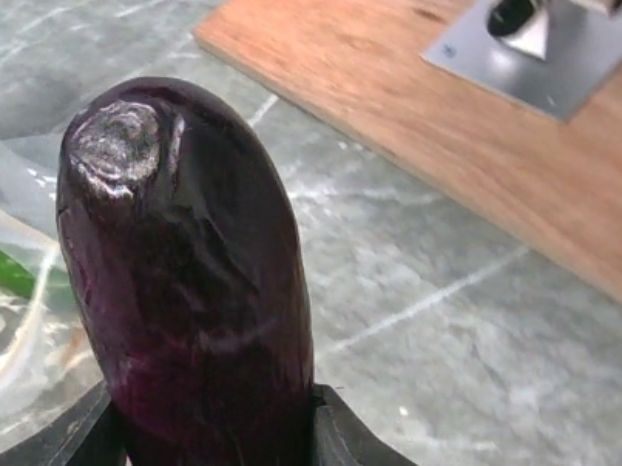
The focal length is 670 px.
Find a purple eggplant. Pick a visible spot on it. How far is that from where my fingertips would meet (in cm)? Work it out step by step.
Where the fingertips would meet: at (217, 396), depth ≈ 14.9 cm
Purple eggplant: at (179, 236), depth ≈ 10.3 cm
Forward = object depth - fingertip depth = 10.3 - 14.9 = -4.6 cm
Right of the fingertips ≈ -0.4 cm
Down from the fingertips ≈ -3.0 cm
Distance = sqrt(forward^2 + right^2 + down^2) = sqrt((-4.6)^2 + (-0.4)^2 + (-3.0)^2) = 5.5 cm
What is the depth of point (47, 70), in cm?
56.5
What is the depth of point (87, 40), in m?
0.565
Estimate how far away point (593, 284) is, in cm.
33.1
